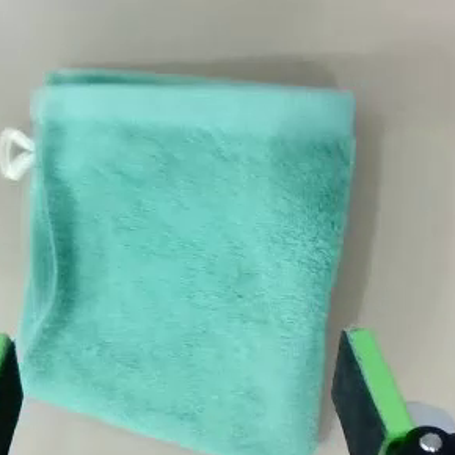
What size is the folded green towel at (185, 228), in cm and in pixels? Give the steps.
Physical size ≈ 18.4 cm
Edges: (167, 440), (198, 79)
Apparent size = √((198 − 167)² + (440 − 79)²) = 362 px
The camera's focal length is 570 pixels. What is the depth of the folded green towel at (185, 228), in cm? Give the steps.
Distance = focal length × physical size ÷ apparent size = 570 × 18.4 ÷ 362 = 29.0 cm
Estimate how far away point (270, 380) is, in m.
0.254
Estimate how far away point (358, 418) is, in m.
0.112
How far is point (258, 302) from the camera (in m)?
0.257
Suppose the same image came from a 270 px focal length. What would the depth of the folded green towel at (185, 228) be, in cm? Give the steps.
Distance = focal length × physical size ÷ apparent size = 270 × 18.4 ÷ 362 = 13.7 cm
